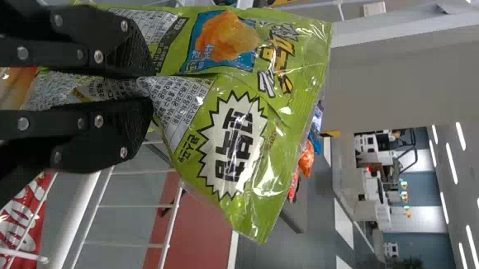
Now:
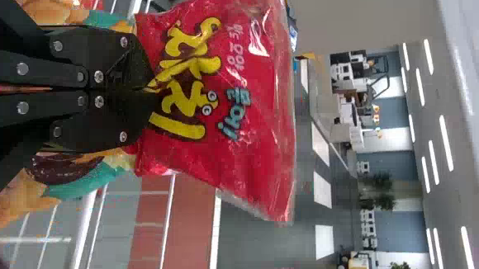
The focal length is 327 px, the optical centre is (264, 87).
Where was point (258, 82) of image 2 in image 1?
moved
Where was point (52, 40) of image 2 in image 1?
on the gripper
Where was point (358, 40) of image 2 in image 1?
[386, 117]
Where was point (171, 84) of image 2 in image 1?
moved
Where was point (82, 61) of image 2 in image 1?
on the gripper
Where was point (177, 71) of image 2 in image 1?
moved
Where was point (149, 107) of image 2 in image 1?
moved
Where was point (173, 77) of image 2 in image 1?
moved
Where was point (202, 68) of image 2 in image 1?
moved
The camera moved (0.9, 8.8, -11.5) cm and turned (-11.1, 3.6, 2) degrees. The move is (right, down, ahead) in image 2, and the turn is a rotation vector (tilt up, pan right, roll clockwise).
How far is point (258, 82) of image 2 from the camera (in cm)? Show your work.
Same point in image 1: it moved, so can't triangulate
Estimated depth ≈ 14.4 cm
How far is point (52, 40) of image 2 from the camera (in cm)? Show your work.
Same point in image 1: it moves with the camera, so can't triangulate
Estimated depth ≈ 10.7 cm
